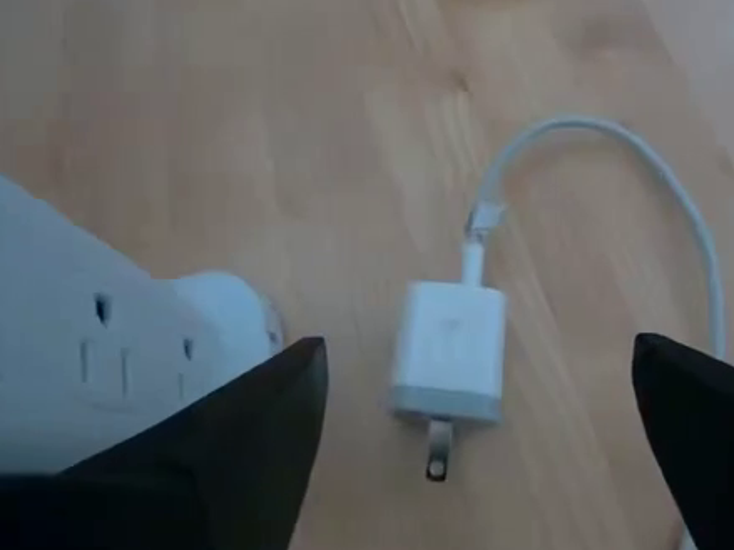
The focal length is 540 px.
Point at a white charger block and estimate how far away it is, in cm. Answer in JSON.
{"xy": [448, 350], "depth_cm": 15.8}
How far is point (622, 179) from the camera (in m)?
0.211
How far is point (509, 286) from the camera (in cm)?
19.7
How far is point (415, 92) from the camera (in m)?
0.233
